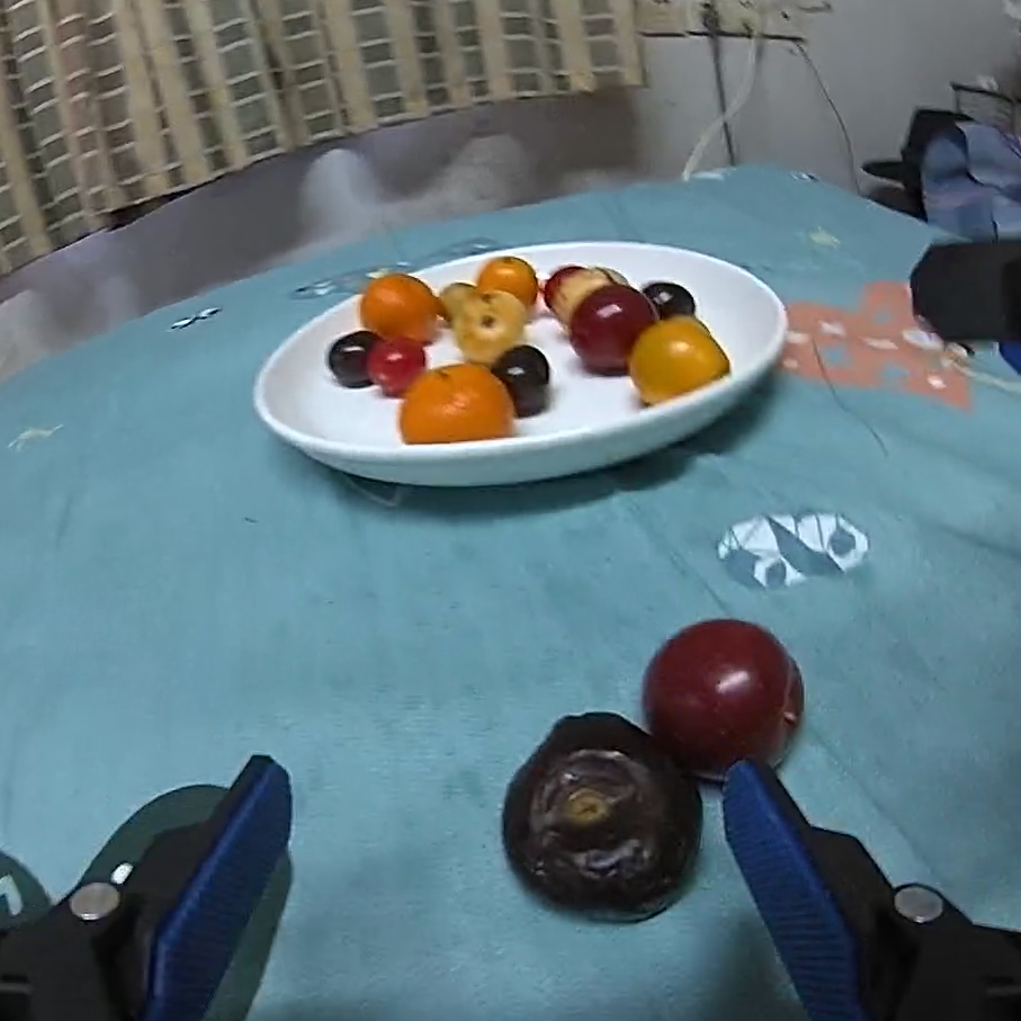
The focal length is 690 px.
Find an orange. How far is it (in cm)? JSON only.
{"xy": [463, 401], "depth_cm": 25.2}
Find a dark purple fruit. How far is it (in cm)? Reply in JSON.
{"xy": [601, 817], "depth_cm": 14.0}
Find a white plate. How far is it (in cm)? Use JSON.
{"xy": [744, 309], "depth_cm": 31.7}
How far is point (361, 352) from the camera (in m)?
0.338
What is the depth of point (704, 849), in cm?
14.7
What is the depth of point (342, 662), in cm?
21.1
